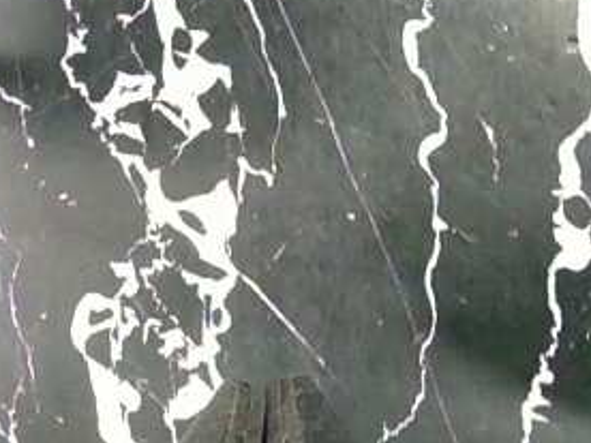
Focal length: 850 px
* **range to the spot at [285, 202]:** 20.2 centimetres.
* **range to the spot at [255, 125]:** 20.1 centimetres.
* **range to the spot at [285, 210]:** 20.3 centimetres.
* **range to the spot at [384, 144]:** 18.7 centimetres.
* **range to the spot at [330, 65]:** 19.0 centimetres.
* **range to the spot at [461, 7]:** 17.4 centimetres.
